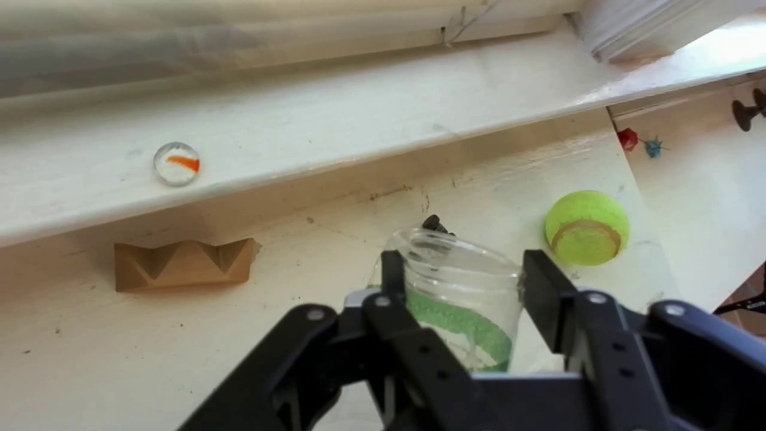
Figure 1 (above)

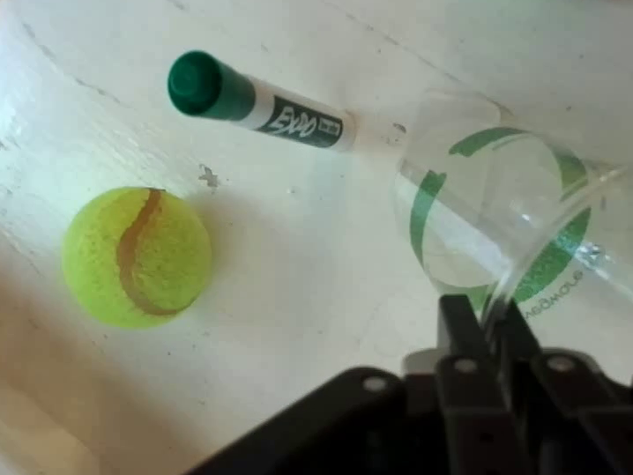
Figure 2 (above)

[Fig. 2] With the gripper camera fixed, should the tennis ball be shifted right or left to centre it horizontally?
right

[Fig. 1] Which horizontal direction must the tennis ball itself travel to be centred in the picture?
left

